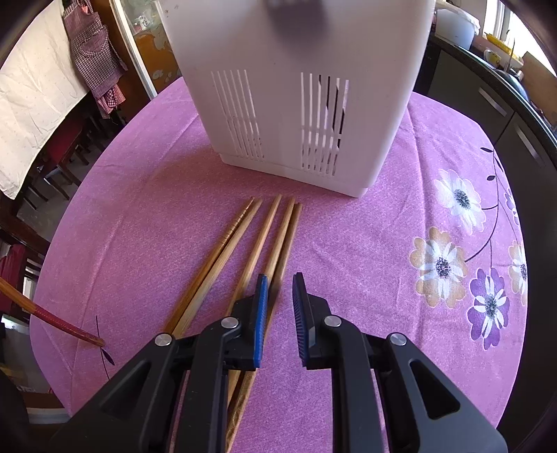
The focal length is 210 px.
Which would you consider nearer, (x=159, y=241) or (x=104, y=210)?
(x=159, y=241)

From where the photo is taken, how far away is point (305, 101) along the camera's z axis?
0.323ft

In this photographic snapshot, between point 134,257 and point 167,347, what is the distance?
12.4cm

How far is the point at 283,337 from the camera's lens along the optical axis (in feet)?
0.401

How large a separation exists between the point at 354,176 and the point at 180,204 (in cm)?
14.4

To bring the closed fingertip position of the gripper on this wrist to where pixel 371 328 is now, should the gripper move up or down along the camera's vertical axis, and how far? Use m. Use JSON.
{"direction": "down", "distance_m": 0.027}

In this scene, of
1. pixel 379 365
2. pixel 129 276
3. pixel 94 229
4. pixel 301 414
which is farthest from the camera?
pixel 94 229

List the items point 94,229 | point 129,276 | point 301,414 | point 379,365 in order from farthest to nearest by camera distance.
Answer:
point 94,229 > point 129,276 > point 301,414 > point 379,365

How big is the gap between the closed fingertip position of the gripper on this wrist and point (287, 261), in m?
0.022

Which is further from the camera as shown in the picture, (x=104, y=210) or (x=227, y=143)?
(x=104, y=210)

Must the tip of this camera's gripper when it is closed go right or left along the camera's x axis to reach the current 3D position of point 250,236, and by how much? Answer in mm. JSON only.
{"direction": "left", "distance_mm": 20}

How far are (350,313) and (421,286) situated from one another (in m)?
0.059

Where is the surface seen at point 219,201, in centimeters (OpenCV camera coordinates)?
(-4.7, -2.4, 17.1)

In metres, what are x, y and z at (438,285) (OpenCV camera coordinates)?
(0.121, 0.042, 0.123)

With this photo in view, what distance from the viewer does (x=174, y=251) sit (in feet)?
0.507

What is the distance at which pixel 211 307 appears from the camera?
13.4 centimetres

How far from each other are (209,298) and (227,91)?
0.440ft

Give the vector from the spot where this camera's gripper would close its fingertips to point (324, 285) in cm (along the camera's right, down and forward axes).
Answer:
(3.0, 0.0, 0.5)

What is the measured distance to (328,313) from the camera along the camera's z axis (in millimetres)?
90

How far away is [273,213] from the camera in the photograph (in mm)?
160

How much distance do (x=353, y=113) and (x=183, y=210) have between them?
148mm

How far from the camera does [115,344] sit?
0.122 meters

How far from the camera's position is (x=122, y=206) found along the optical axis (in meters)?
0.182

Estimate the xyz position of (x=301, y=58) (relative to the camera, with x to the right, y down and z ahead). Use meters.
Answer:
(0.011, -0.079, 0.075)

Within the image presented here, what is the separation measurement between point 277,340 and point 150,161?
0.736 ft

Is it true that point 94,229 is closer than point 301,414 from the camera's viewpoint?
No

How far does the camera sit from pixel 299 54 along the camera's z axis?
2.89 inches
